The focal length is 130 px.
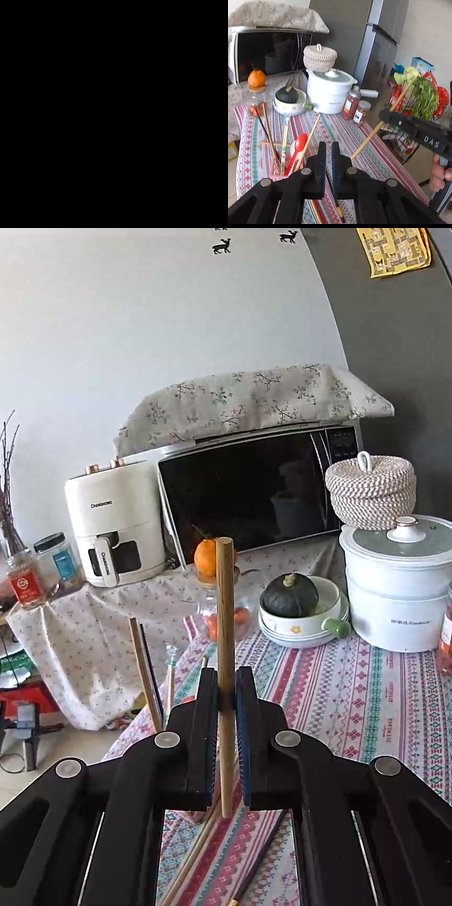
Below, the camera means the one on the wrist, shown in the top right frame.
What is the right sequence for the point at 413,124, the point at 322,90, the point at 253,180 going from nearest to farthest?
the point at 413,124, the point at 253,180, the point at 322,90

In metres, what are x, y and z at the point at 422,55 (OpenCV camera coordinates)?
(1.825, -1.210, 2.222)

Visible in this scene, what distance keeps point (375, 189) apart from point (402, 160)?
0.717 m

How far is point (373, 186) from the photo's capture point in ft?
0.215

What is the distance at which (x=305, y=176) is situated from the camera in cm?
7.0

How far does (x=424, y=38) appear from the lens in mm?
2042

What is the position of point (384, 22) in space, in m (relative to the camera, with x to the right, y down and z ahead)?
(0.300, -0.576, 0.660)

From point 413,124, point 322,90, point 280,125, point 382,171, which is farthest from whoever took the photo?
point 322,90

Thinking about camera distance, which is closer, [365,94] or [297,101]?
[297,101]

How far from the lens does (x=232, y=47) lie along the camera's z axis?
0.372m

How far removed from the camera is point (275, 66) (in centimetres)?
60.8

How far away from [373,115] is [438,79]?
2.097 metres

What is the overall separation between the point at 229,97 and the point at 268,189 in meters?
0.671

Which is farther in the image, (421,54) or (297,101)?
(421,54)

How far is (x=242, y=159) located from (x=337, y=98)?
1.532 feet

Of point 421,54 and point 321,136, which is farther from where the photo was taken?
point 421,54

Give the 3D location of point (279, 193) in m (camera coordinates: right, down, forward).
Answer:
(-0.034, 0.047, 0.058)

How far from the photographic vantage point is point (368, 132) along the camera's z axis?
0.616 meters

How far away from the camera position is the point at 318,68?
1.943 ft

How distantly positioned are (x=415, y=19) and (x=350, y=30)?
2605 mm

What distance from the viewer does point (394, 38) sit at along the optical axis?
100.0 centimetres

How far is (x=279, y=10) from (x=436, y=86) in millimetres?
791

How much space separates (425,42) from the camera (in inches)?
81.30
